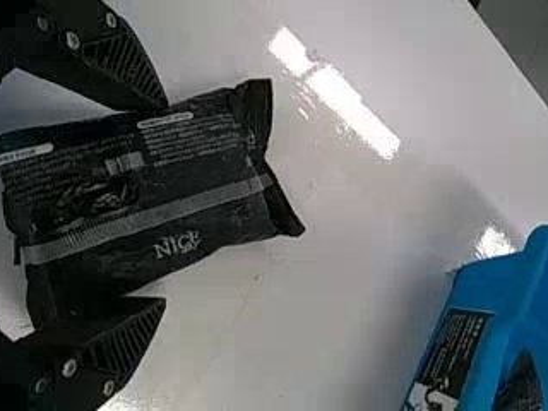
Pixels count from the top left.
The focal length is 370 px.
pixel <499, 29> depth from viewpoint (mm) ... 1560
sensor-to-pixel <420, 348> distance (mm) ... 259
Euclidean distance pixel <213, 266> to pixel <420, 348> (mm) ... 164
pixel <223, 278>–pixel <257, 17> distance (mm) ... 156
pixel <305, 17> to pixel <314, 268> straight line (mm) ... 161
